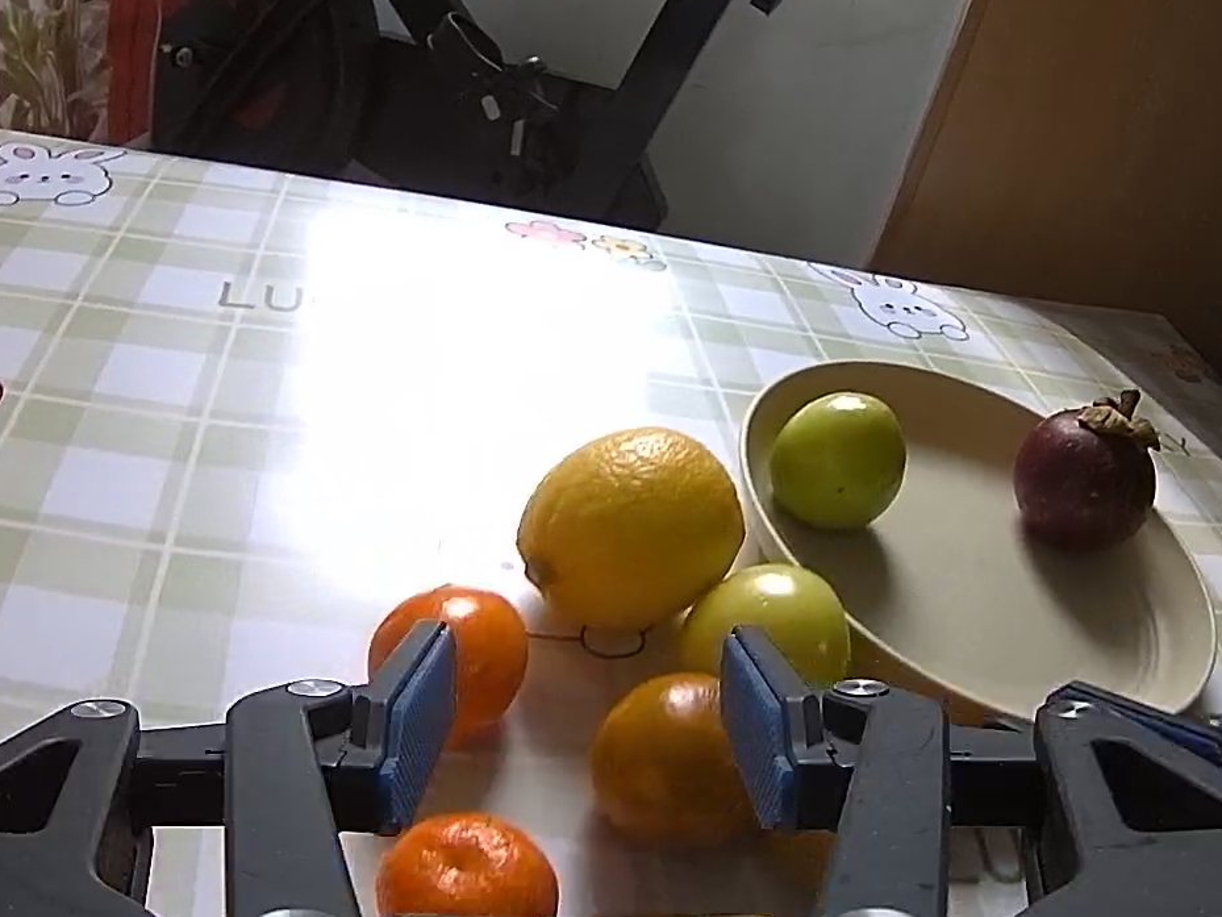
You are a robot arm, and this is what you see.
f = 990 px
the lemon at x=630, y=524 est. width: 59 mm
farthest of the apple at x=791, y=601 and the orange at x=462, y=862: The apple
